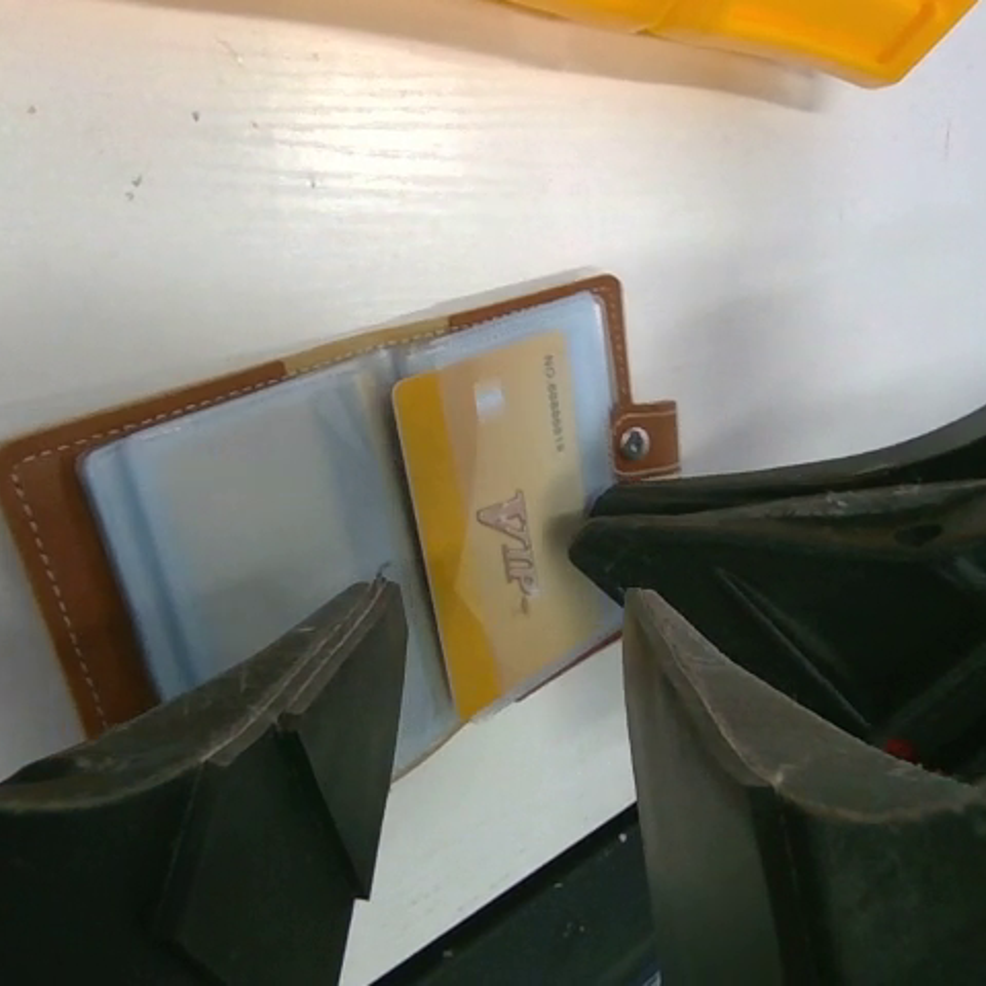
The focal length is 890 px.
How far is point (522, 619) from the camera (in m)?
0.227
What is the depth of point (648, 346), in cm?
26.4
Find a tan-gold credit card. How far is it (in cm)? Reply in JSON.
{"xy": [485, 496], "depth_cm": 21.1}
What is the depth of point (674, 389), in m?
0.276
